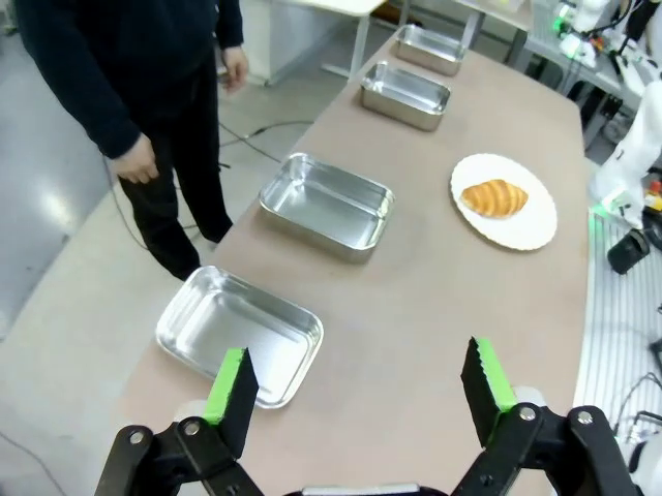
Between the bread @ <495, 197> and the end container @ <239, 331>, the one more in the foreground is the end container.
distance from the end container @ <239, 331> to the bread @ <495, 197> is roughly 18.4 in
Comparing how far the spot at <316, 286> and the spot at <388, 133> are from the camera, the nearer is the spot at <316, 286>.
